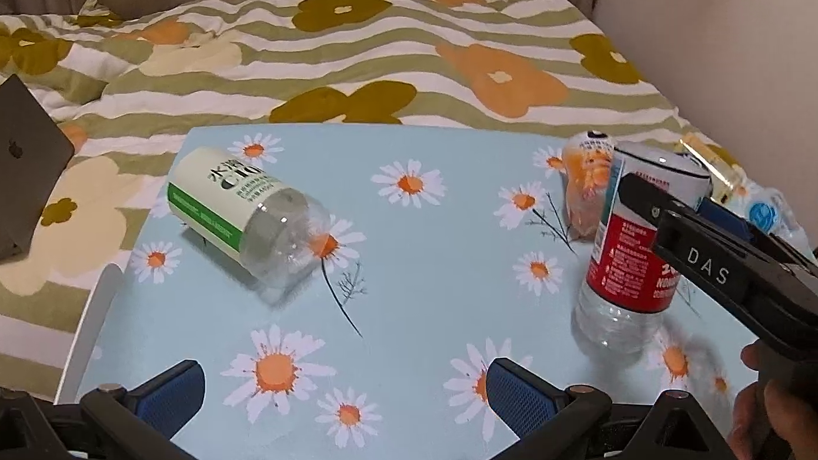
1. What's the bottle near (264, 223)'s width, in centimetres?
5.7 centimetres
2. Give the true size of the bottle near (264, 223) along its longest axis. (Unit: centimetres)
12.1 centimetres
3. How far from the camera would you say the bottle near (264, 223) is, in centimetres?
26.1 centimetres
